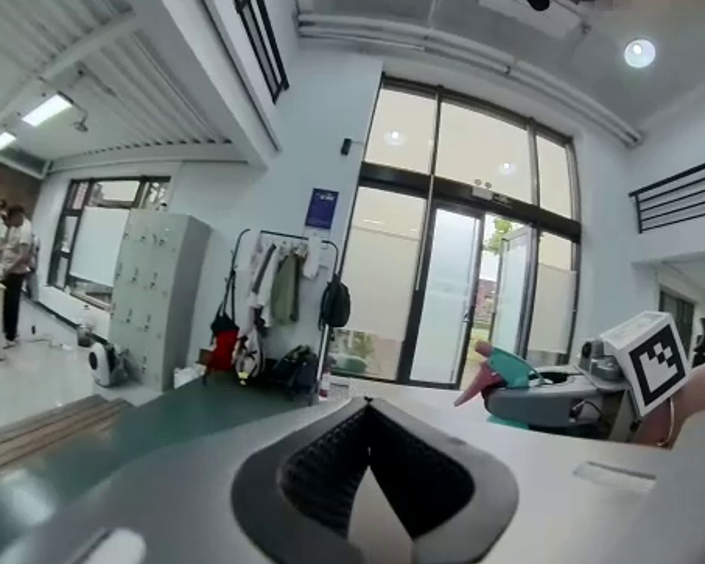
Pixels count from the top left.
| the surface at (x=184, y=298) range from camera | 218 cm |
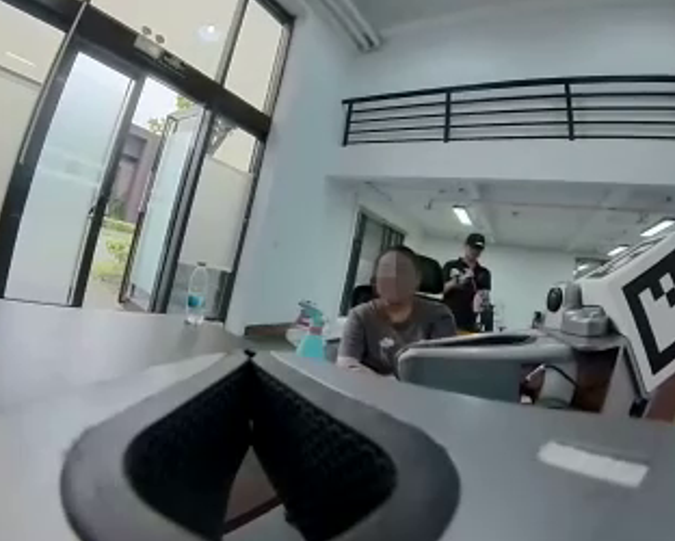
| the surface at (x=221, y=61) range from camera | 294 cm |
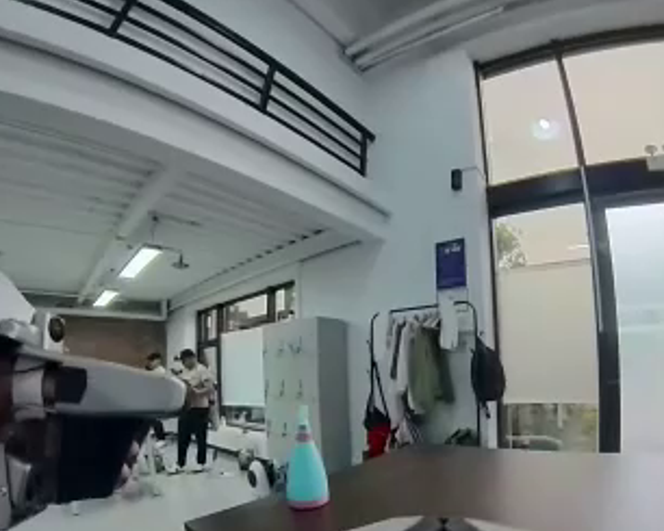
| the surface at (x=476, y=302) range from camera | 250 cm |
